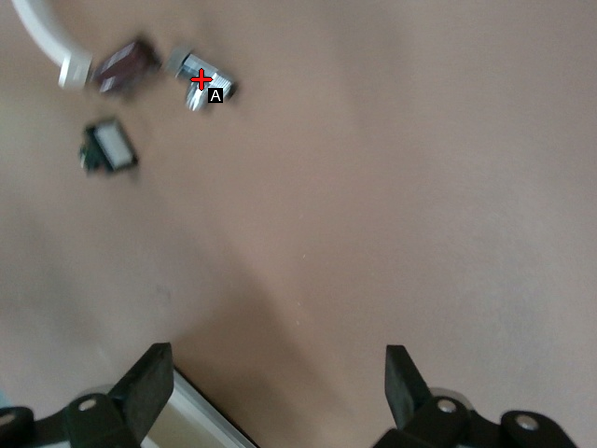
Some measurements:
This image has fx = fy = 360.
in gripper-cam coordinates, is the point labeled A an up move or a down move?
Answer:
Up
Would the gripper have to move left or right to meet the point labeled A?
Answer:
Left
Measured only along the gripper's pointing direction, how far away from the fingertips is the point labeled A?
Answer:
15.1 cm
